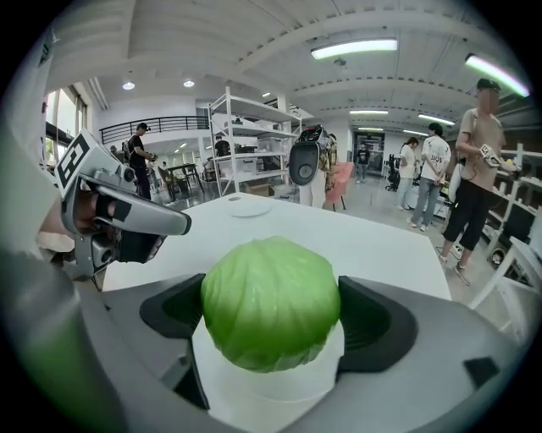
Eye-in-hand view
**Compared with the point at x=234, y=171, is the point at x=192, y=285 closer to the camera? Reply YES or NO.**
YES

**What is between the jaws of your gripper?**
A green cabbage

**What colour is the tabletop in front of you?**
White

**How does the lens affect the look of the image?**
It is a wide fisheye view with curved lines and dark corners.

